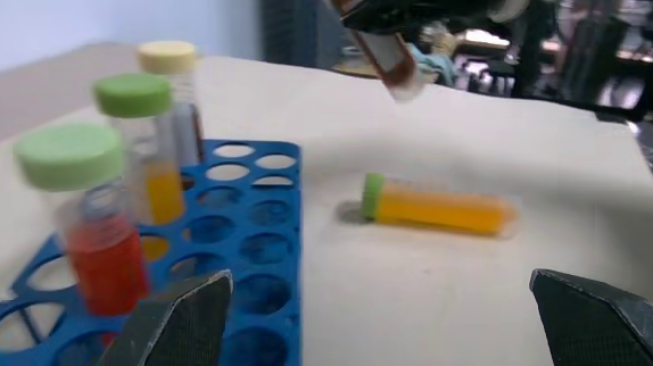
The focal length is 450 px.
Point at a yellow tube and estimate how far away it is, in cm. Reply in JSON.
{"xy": [391, 200], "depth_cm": 32.6}
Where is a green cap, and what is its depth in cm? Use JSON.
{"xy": [79, 155], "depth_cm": 15.7}
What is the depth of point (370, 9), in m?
0.259
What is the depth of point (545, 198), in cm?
37.0
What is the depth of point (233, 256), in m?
0.229
